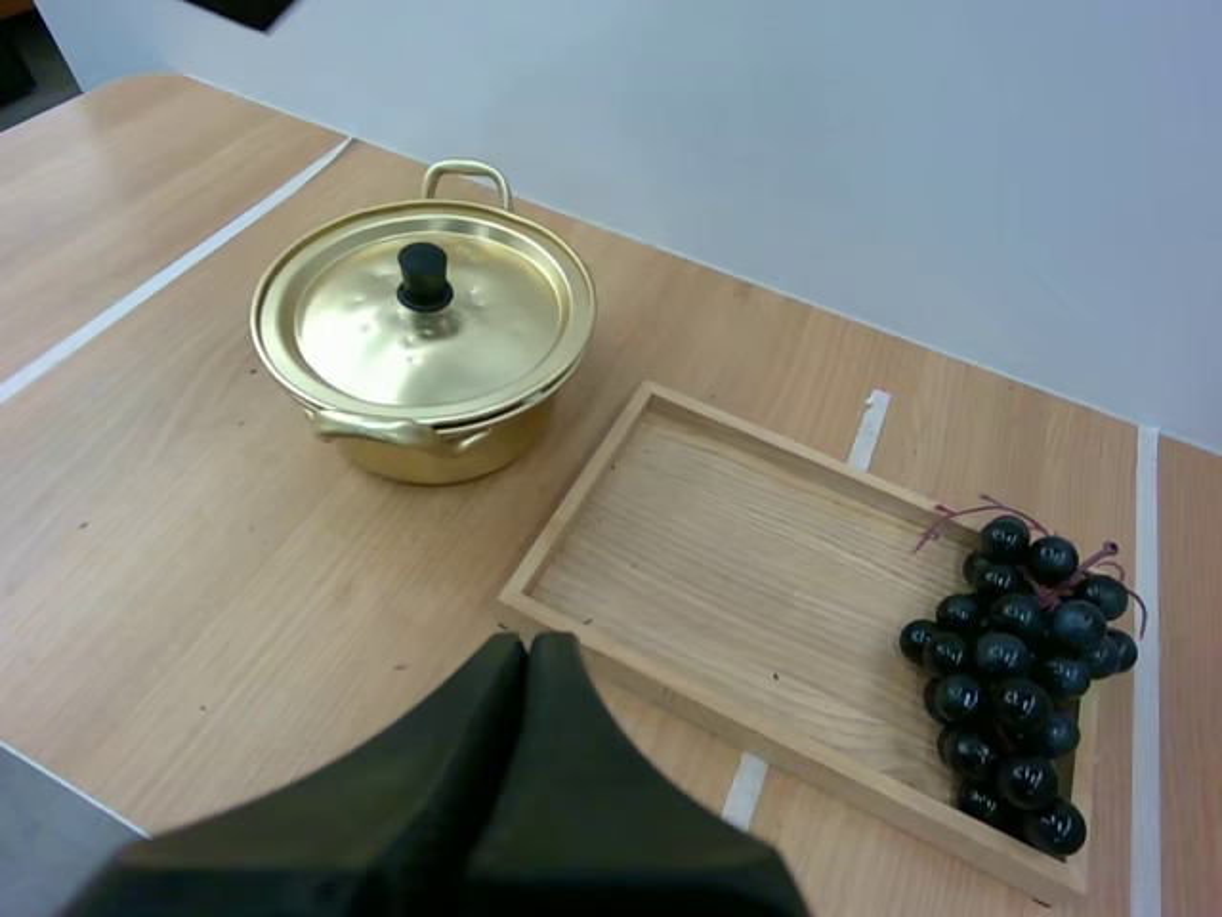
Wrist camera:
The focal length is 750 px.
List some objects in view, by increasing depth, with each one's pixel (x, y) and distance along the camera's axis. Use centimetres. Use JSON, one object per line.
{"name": "black grape bunch", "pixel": [1009, 658], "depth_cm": 29.9}
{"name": "gold pot", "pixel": [430, 341], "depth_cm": 35.9}
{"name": "wooden tray", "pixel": [730, 574], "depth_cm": 37.3}

